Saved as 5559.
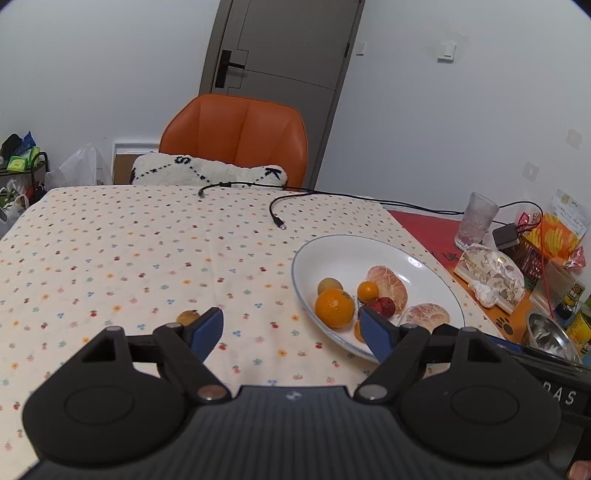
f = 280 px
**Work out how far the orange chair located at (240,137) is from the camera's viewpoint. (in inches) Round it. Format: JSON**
{"answer_in": 33}

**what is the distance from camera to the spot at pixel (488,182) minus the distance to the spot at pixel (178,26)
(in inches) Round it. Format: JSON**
{"answer_in": -12}

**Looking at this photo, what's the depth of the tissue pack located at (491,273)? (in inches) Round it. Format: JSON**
{"answer_in": 15}

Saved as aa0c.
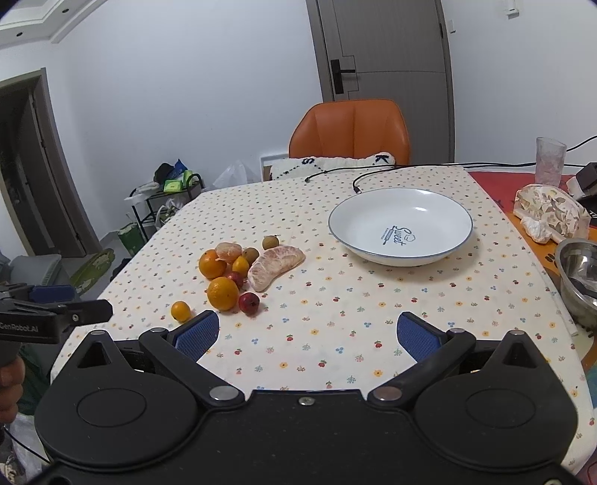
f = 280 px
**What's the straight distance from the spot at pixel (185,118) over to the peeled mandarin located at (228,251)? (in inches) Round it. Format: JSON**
{"answer_in": 73}

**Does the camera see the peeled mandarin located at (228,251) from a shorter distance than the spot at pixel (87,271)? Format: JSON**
{"answer": true}

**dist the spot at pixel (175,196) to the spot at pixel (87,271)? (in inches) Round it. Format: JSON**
{"answer_in": 49}

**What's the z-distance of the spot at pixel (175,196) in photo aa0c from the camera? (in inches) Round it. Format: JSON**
{"answer_in": 74}

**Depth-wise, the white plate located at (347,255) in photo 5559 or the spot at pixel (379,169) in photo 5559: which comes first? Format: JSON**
{"answer": "white plate located at (347,255) in photo 5559"}

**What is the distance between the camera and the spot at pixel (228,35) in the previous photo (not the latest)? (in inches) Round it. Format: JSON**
{"answer_in": 46}

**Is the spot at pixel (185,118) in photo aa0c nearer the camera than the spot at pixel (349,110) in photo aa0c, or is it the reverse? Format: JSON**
{"answer": "spot at pixel (349,110) in photo aa0c"}

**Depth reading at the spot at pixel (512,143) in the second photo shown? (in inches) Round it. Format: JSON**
{"answer_in": 37}

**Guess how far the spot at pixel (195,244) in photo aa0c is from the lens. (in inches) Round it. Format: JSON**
{"answer_in": 19}

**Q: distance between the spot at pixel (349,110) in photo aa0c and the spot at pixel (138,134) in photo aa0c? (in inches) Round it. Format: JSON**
{"answer_in": 70}

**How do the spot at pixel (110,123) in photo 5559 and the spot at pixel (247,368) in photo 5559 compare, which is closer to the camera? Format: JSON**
{"answer": "spot at pixel (247,368) in photo 5559"}

